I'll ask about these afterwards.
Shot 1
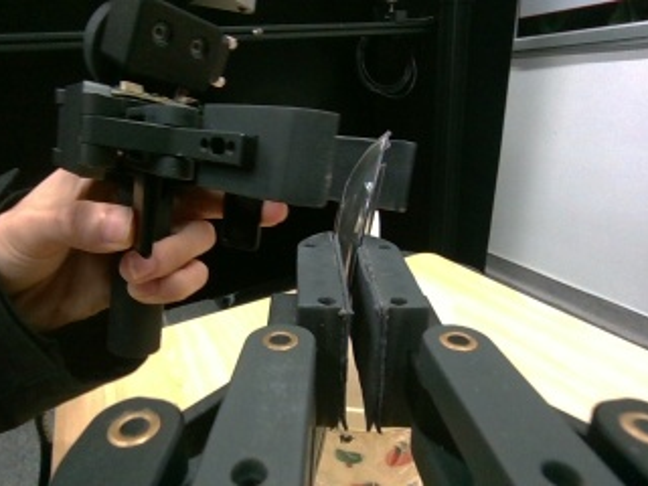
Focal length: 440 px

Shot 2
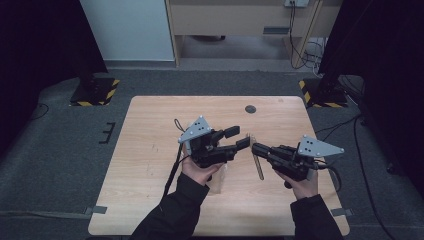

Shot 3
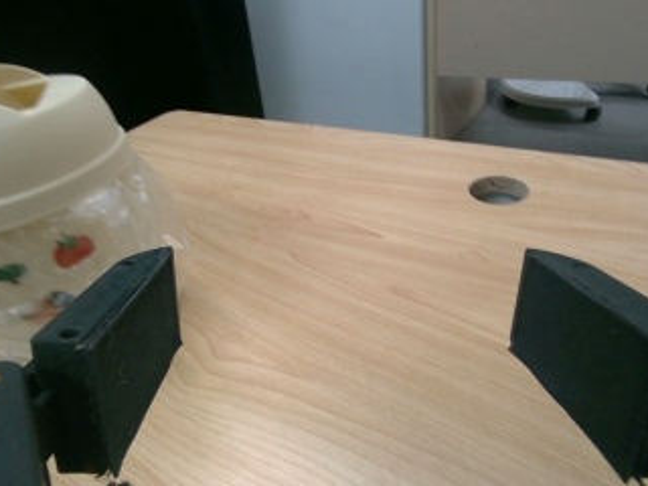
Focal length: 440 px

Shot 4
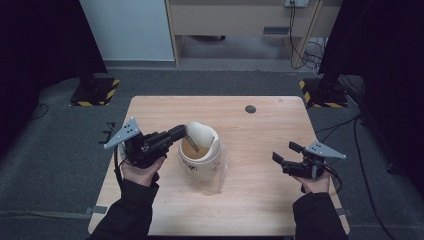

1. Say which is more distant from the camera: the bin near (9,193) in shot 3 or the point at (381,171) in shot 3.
For the bin near (9,193) in shot 3 versus the point at (381,171) in shot 3, the deeper object is the point at (381,171) in shot 3.
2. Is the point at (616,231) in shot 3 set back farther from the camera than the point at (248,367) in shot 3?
Yes
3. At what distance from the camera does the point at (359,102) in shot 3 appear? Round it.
The range from the camera to the point at (359,102) in shot 3 is 1.7 m.
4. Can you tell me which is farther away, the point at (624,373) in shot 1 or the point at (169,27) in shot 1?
Looking at the point at (624,373) in shot 1 and the point at (169,27) in shot 1, the one further back is the point at (624,373) in shot 1.
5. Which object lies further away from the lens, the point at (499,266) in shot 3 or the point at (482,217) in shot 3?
Given the point at (499,266) in shot 3 and the point at (482,217) in shot 3, the farther one from the lens is the point at (482,217) in shot 3.
